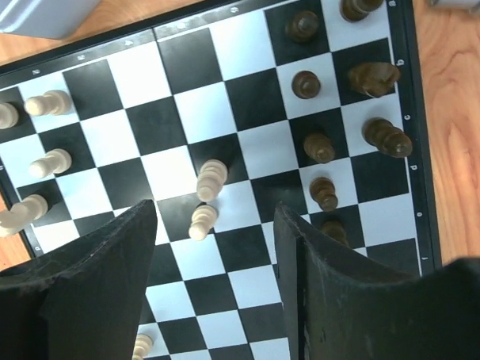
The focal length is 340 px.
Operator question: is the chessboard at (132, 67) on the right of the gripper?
Nope
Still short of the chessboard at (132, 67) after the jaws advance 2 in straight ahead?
Yep
